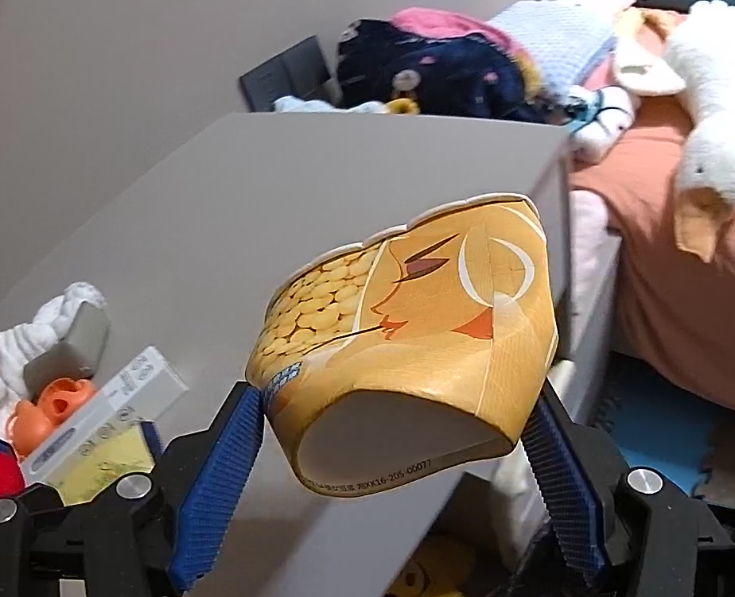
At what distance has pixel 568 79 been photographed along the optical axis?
2.526 feet

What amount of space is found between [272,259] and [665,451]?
2.917ft

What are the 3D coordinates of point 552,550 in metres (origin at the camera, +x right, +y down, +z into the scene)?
(0.291, 0.412, 0.673)

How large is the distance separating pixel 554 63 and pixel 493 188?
618 millimetres

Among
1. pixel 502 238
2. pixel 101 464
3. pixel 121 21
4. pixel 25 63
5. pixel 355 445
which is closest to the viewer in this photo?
pixel 355 445

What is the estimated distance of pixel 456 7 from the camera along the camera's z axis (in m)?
1.025

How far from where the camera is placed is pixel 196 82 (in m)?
0.607

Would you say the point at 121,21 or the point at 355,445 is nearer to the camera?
the point at 355,445

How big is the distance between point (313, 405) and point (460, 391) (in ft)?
0.102

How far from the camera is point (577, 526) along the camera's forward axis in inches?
2.99

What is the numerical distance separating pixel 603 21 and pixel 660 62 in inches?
7.95

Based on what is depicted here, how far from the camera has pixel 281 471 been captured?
230 mm

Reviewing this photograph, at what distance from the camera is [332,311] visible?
13.0cm

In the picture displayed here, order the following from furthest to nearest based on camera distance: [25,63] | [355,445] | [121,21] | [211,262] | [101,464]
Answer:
[121,21] > [25,63] > [211,262] > [101,464] > [355,445]

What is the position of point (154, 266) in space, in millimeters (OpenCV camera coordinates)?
(-190, -26, 406)

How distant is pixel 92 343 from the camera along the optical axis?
1.060 ft

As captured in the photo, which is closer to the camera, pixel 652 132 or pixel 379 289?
pixel 379 289

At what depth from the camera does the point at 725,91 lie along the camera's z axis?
26.24 inches

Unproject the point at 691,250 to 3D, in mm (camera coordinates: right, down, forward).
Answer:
(461, -61, 584)

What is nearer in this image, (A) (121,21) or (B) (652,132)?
(A) (121,21)

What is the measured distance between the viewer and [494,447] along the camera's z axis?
10.2 centimetres

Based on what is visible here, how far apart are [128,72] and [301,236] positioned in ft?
1.260

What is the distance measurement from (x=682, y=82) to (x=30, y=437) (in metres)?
1.121
